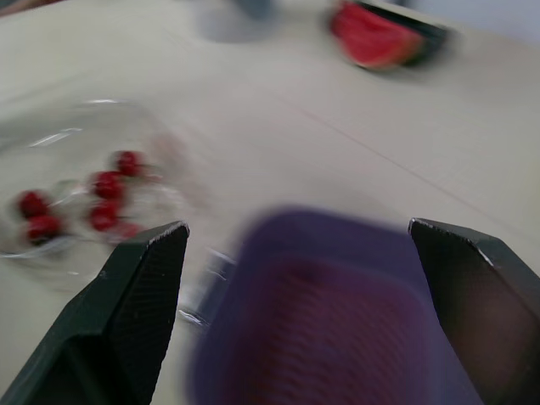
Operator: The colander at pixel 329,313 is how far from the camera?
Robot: 24.6 cm
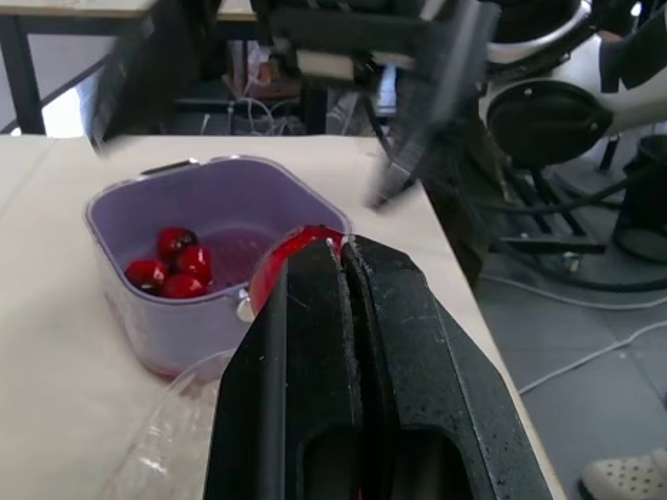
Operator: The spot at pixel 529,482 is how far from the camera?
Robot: 6.0 cm
